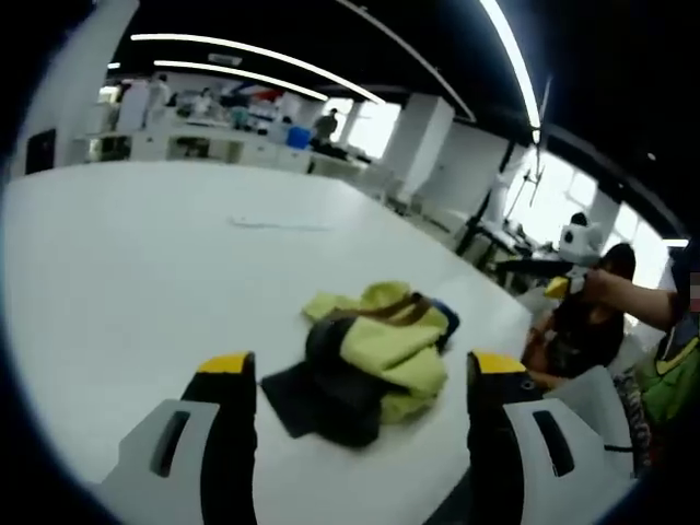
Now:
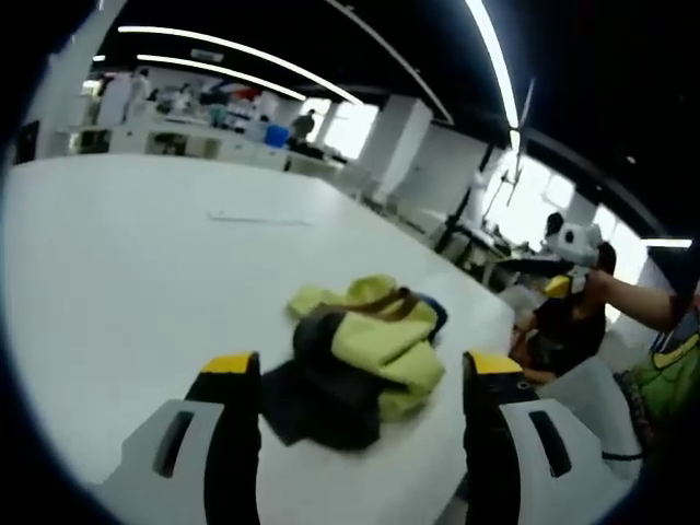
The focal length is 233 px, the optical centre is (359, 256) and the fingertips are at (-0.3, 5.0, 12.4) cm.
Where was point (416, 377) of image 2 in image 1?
[418, 382]
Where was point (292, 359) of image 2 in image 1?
[304, 361]
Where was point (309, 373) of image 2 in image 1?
[317, 375]
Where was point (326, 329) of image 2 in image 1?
[335, 334]
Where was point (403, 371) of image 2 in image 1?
[406, 375]
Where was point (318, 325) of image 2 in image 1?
[329, 330]
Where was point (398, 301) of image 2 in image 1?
[410, 306]
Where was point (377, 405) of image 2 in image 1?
[380, 407]
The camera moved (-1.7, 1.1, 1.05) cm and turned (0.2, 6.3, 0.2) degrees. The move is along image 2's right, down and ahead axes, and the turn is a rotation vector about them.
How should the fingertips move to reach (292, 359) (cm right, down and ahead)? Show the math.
Match in image 1: (304, 361)
Lens distortion: too large to triangulate
Depth by eye ≈ 22.2 cm
Right of the camera ≈ -7.1 cm
Down from the camera ≈ 10.9 cm
From the fingertips = (right, down, depth) - fingertips = (-7.1, 10.9, 22.2) - (-0.3, 5.0, 12.4) = (-6.8, 5.9, 9.8) cm
Would closing now pinch that exact spot? no
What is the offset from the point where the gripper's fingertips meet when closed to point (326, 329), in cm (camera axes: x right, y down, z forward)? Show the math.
Match in image 1: (335, 334)
Lens distortion: small
Without the rotation = (335, 334) rotated by (-0.2, -6.3, -0.2) degrees = (309, 336)
Disparity in x = 309 - 326 = -17 px
Pixels from centre = 309 - 359 = -50 px
Depth = (focal length × move right - pixels from centre × move ahead) / disparity = (233 × (-1.7) - (-50) × 1.05) / (-17) = (-396.1 - (-52.5)) / (-17) = -343.6 / (-17) = 20.2 cm
Right of the camera ≈ -3.0 cm
Down from the camera ≈ 6.6 cm
From the fingertips = (right, down, depth) - fingertips = (-3.0, 6.6, 20.2) - (-0.3, 5.0, 12.4) = (-2.7, 1.6, 7.8) cm
Would closing now pinch that exact spot? no
